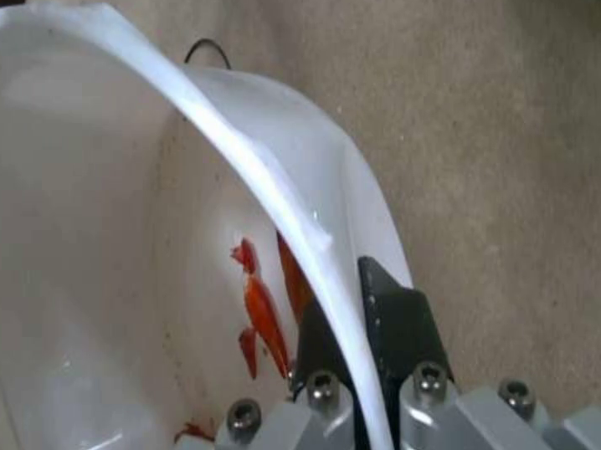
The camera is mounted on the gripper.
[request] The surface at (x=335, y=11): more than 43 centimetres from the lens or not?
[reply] yes
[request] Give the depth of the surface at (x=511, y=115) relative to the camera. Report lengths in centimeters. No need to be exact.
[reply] 66 centimetres
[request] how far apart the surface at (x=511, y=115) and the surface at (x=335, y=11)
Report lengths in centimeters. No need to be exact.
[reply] 38 centimetres
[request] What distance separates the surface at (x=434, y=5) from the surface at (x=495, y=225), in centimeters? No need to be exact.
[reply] 31 centimetres
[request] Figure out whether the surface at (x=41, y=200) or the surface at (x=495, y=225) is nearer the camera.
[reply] the surface at (x=41, y=200)
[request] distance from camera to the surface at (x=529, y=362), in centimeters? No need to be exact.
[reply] 65 centimetres
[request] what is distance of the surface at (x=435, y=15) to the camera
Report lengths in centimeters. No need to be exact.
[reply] 73 centimetres
